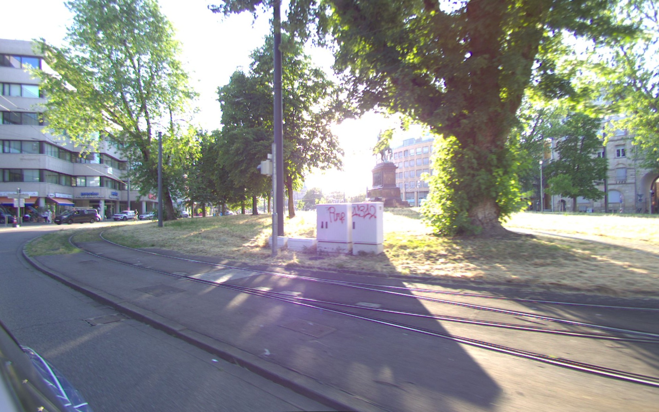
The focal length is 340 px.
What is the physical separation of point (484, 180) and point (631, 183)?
74.1m

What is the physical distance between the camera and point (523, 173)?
9.63m

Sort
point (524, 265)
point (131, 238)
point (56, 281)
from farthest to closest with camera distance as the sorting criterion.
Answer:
point (131, 238) > point (56, 281) > point (524, 265)

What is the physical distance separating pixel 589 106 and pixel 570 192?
44.1m

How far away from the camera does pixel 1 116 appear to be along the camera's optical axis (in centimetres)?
4826

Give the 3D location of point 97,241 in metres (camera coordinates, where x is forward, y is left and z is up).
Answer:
(17.42, 11.52, -1.83)

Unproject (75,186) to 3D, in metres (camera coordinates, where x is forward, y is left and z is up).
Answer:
(62.84, 45.66, 3.27)

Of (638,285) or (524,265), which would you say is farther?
(524,265)

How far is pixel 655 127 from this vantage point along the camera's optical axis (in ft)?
80.7

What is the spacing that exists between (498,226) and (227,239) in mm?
9649

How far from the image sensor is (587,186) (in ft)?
146

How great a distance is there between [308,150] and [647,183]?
245ft

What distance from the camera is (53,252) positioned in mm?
12757

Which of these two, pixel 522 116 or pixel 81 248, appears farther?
pixel 81 248

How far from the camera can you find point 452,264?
7377 mm

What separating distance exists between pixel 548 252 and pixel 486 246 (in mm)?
1330

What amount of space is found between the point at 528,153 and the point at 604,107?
2329 millimetres

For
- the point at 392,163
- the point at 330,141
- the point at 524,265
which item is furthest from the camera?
the point at 392,163

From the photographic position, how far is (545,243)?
868 cm

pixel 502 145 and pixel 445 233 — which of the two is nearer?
pixel 502 145

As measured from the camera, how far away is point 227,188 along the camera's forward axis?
34325 mm

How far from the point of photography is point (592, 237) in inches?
436

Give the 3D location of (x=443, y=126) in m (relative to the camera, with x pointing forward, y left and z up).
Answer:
(10.12, -3.51, 2.24)
